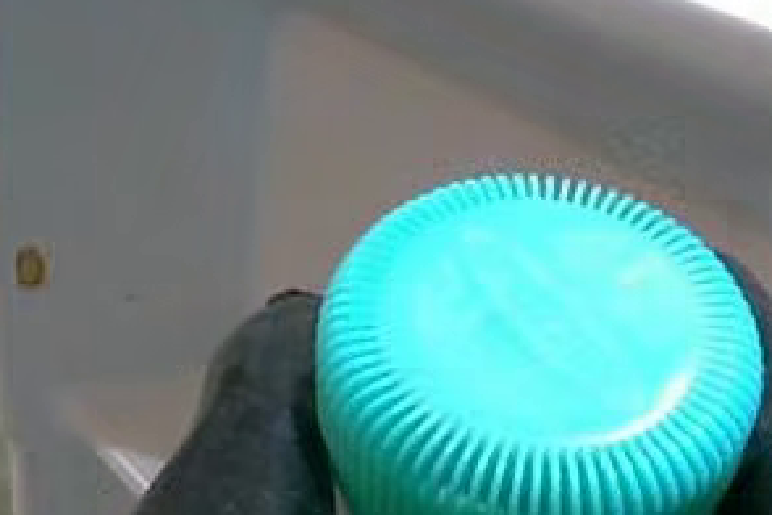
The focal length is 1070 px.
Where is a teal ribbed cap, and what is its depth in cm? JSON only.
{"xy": [542, 366], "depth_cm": 7.3}
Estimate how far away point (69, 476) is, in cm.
37.2
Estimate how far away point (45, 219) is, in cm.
32.8
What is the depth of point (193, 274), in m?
0.36
